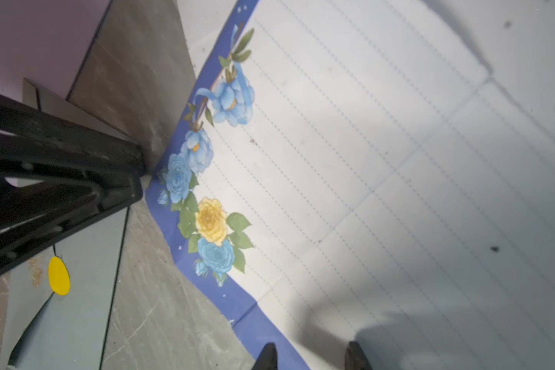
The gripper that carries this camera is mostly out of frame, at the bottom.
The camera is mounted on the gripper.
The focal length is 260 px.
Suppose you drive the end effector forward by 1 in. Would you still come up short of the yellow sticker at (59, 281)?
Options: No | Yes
Yes
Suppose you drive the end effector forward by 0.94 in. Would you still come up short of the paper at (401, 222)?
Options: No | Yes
No
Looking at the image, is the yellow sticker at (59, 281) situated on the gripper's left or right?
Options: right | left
left
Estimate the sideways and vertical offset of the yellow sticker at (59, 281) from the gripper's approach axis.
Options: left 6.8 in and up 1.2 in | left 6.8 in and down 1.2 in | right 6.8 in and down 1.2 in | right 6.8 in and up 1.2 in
left 6.8 in and down 1.2 in
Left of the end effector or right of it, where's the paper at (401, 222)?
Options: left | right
right
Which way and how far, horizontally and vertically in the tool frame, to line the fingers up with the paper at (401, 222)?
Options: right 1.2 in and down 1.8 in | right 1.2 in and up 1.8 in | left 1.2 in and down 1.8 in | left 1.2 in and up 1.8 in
right 1.2 in and up 1.8 in
